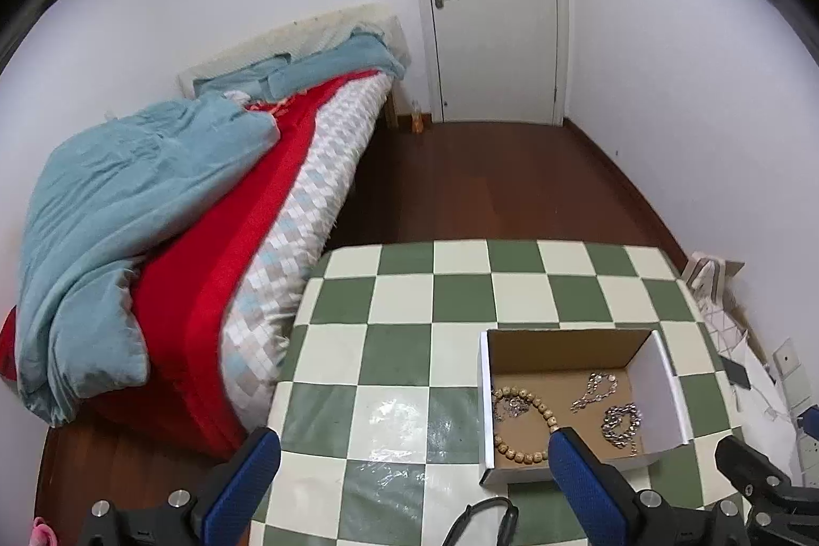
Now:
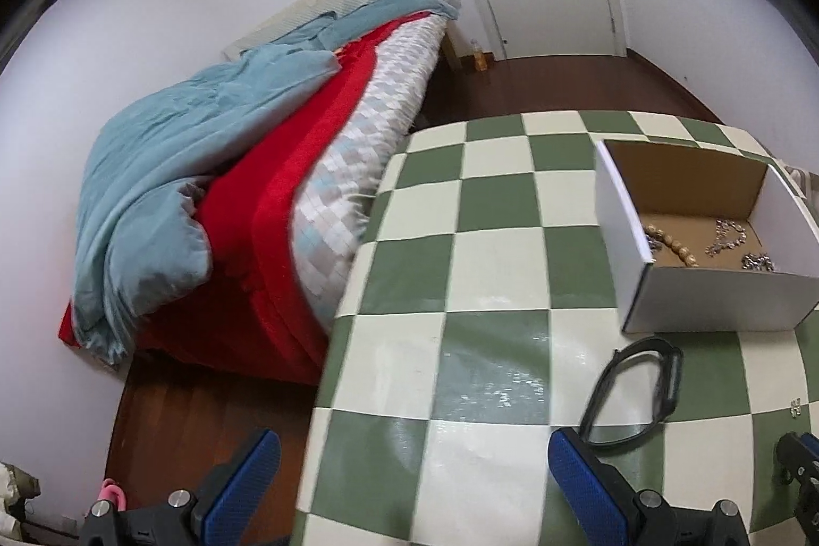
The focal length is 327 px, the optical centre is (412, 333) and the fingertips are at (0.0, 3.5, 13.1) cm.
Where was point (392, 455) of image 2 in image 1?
out of view
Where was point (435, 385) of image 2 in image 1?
[339, 516]
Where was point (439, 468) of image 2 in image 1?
out of view
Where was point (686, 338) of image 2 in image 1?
[535, 486]
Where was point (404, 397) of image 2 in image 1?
[317, 522]
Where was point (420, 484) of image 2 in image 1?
out of view
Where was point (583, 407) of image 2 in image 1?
[442, 540]
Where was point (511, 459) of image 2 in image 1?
out of view
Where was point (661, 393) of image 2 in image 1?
[500, 536]
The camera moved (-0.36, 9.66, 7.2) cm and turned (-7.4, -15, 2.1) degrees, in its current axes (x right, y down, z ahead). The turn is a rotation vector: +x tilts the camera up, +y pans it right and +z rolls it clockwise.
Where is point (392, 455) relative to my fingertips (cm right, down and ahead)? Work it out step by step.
Same point in image 1: out of view, so can't triangulate
Depth by eye ≈ 19.9 cm
Right of the camera ≈ -1.3 cm
Down from the camera ≈ 7.8 cm
From the fingertips = (right, down, depth) − fingertips = (-1.3, 7.8, 19.9) − (0.0, 3.5, 13.1) = (-1.3, 4.3, 6.8) cm
Between the fingers? no
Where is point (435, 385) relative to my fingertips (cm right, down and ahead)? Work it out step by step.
Same point in image 1: (339, 516)
Lens distortion: too large to triangulate
Depth by eye ≈ 21.3 cm
Right of the camera = (x − centre x) × depth ÷ focal length = (435 − 412) × 21.3 ÷ 327 = 1.5 cm
Down from the camera = (y − centre y) × depth ÷ focal length = (385 − 333) × 21.3 ÷ 327 = 3.4 cm
From the fingertips = (right, down, depth) − fingertips = (1.5, 3.4, 21.3) − (0.0, 3.5, 13.1) = (1.5, -0.1, 8.2) cm
Between the fingers? no
